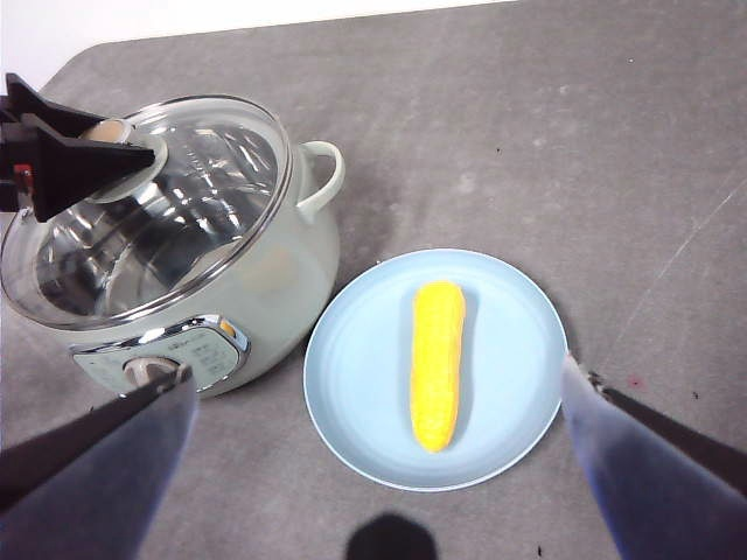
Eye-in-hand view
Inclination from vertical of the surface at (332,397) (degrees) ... 67°
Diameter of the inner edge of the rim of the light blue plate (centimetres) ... 19.1 centimetres
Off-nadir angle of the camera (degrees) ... 39°
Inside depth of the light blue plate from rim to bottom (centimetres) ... 1.8 centimetres
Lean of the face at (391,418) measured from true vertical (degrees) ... 90°
